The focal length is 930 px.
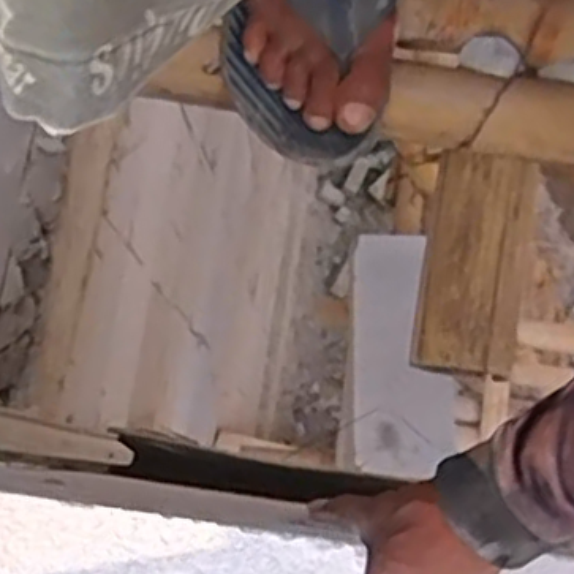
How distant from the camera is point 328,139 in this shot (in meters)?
0.605

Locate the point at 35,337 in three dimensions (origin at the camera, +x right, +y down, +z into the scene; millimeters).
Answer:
(-219, 45, 813)

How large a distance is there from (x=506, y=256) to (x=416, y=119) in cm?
11.7

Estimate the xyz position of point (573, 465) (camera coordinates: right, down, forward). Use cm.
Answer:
(14.5, 9.1, 46.3)

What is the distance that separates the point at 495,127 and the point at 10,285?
412 millimetres

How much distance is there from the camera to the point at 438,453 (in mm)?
1844

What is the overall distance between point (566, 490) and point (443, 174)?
28.0 cm

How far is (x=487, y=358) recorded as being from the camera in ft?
2.081

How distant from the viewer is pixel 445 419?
1.885 meters

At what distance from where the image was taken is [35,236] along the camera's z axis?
2.567 ft

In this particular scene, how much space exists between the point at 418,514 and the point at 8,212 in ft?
1.404

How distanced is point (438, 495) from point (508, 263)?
0.201 meters

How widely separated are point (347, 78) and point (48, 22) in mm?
405

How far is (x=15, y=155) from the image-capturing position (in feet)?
2.478

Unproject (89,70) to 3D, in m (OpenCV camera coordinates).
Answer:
(-0.044, -0.049, 0.210)

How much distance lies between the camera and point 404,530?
0.515 meters

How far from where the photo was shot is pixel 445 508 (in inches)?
19.91

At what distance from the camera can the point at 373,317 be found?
190.6 cm
